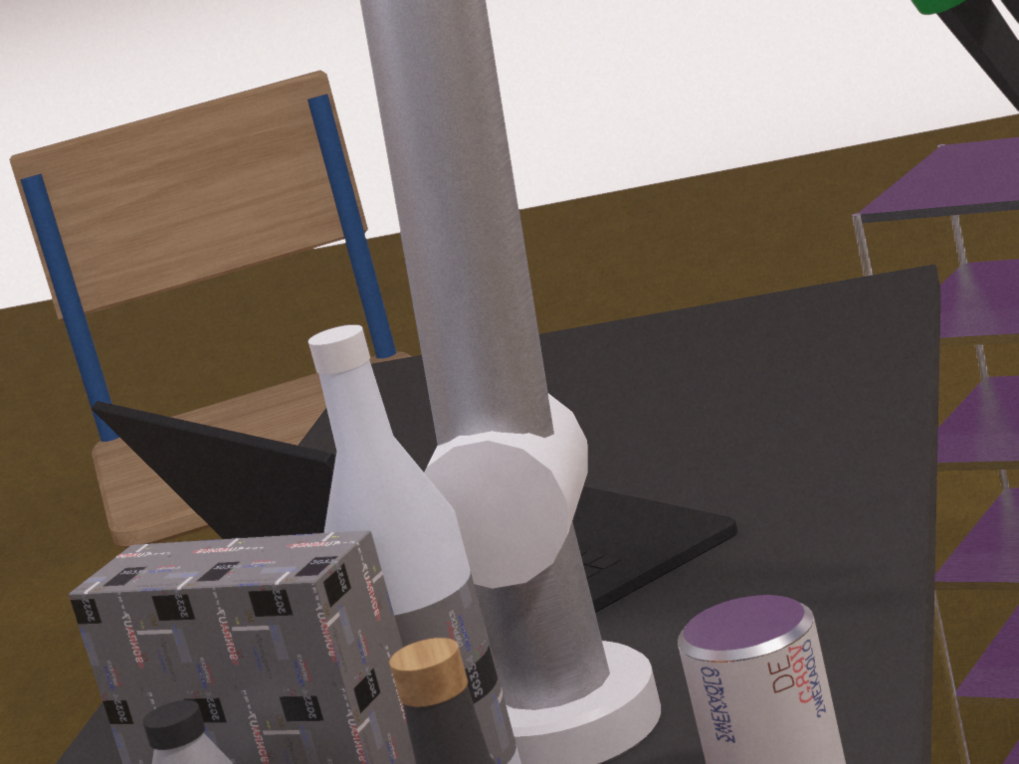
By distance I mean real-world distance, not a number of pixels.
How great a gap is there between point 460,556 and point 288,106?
175.4 centimetres

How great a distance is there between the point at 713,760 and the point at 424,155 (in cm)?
36.5

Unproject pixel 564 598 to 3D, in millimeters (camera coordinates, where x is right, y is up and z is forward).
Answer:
(32, -127, 1327)

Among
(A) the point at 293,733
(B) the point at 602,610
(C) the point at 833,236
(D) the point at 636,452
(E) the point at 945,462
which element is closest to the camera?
(A) the point at 293,733

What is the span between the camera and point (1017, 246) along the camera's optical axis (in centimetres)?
444.0

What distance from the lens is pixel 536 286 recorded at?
16.530 ft

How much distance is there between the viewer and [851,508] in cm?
161.7

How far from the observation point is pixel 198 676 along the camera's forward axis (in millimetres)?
1206

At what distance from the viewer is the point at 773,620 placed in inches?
47.23

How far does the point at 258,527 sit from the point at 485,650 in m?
0.418

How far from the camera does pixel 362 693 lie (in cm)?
118.2

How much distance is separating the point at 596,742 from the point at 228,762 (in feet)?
0.795

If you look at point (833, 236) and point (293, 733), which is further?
point (833, 236)

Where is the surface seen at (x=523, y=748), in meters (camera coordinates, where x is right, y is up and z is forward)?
(0.008, -0.215, 1.325)

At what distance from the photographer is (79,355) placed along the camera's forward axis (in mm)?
2918

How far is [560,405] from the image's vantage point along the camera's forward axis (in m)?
1.363

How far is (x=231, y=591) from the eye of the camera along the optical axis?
1.175 meters

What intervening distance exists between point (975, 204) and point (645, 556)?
0.747 m

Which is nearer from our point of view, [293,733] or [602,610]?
[293,733]

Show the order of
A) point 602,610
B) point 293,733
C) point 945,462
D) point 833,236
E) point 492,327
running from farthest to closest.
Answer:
point 833,236 → point 945,462 → point 602,610 → point 492,327 → point 293,733

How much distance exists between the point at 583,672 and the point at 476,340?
0.713ft

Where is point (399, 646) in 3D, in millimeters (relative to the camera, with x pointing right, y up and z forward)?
(-59, -143, 1220)

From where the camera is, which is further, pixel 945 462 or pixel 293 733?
pixel 945 462
